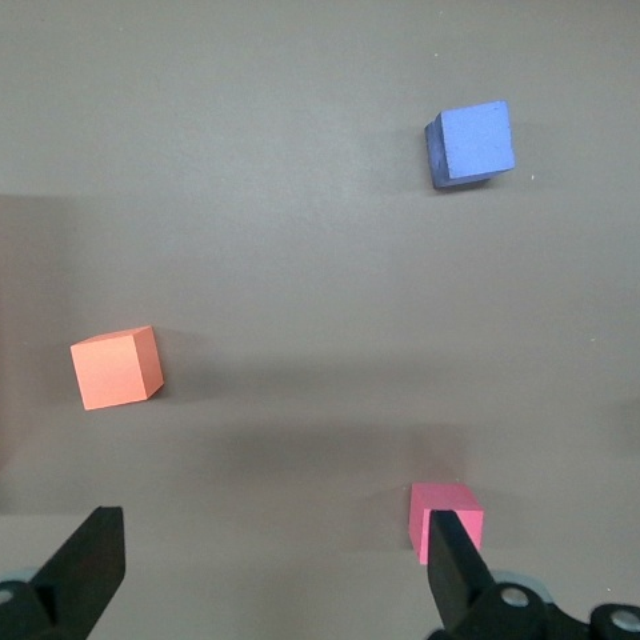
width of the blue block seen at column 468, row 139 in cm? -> 7.3 cm
